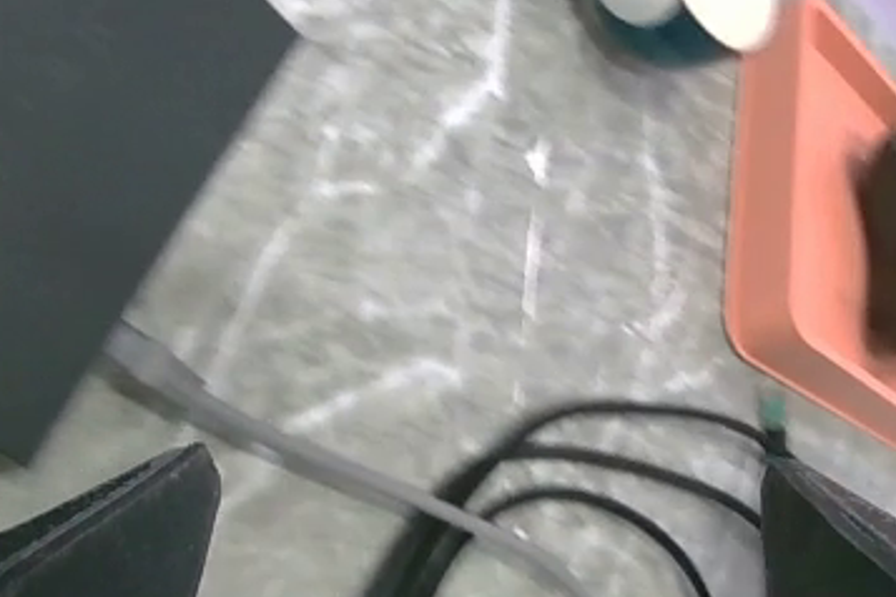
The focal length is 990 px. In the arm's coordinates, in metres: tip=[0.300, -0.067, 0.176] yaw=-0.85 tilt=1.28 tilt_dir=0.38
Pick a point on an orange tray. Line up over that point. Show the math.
Orange tray: at (789, 161)
Where the gripper would land: (32, 523)
Offset right in the image ≈ 0.362 m
Offset up in the image ≈ 0.221 m
Image right, in the arm's axes = (cos(yaw), sin(yaw)) = (cos(-0.85), sin(-0.85)) = (0.660, -0.751)
Image up, in the arm's axes = (-sin(yaw), cos(yaw)) = (0.751, 0.660)
Move = offset right × image right + offset up × image up = 0.362 × (0.660, -0.751) + 0.221 × (0.751, 0.660) = (0.405, -0.126) m
New position = tip + move = (0.300, -0.067) + (0.405, -0.126) = (0.705, -0.193) m
Length of the move = √(0.405² + (-0.126)²) = 0.424 m
Lined up to begin with (within 0.02 m)? 0.424 ≥ 0.02, so no
